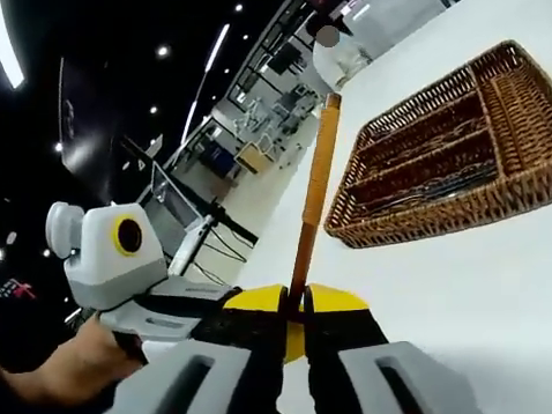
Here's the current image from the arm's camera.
Point (358, 341) closer than 6 inches to the lens? Return a boolean.
true
From where the camera stands, is the tray @ (464, 207) or point (424, 206) closer? Answer in a sentence.
Comparing the tray @ (464, 207) and point (424, 206), the smaller distance from the camera belongs to the tray @ (464, 207).
How far does the camera sit from point (457, 190)? Answer in a sentence.
The camera sees point (457, 190) at a depth of 9.0 inches.
How far is point (349, 304) to point (358, 341)? Answer in a sentence.
Measured in 3D, the distance from point (349, 304) to point (358, 341) is 0.9 inches.
distance camera point (342, 5)
Answer in a sentence.
From where the picture was taken, point (342, 5) is about 74.2 inches away.
Of point (292, 308) and point (456, 319), is the latter farther from the camera? Return a boolean.
true
distance from point (292, 308) to the tray @ (464, 207)? Answer in a sentence.
As the crow flies, point (292, 308) to the tray @ (464, 207) is 7.4 inches.
